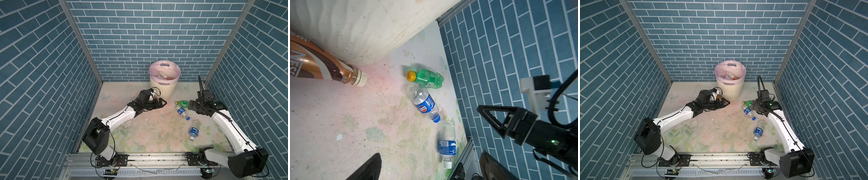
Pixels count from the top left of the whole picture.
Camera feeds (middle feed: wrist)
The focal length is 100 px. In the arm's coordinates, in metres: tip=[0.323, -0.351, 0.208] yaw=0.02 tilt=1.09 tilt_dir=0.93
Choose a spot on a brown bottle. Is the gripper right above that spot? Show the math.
Brown bottle: pixel (321, 67)
Where the gripper would land: (357, 144)
Offset right in the picture ≈ -0.085 m
Offset up in the picture ≈ 0.114 m
Picture right, in the arm's axes = (cos(yaw), sin(yaw)) = (cos(0.02), sin(0.02)) = (1.000, 0.020)
Picture up, in the arm's axes = (-sin(yaw), cos(yaw)) = (-0.020, 1.000)
Move = offset right × picture right + offset up × picture up = -0.085 × (1.000, 0.020) + 0.114 × (-0.020, 1.000) = (-0.087, 0.112) m
Goal = tip + move = (0.323, -0.351) + (-0.087, 0.112) = (0.236, -0.239) m
Length of the move = √((-0.087)² + 0.112²) = 0.142 m
Lined up (within 0.02 m)? 0.142 ≥ 0.02, so no
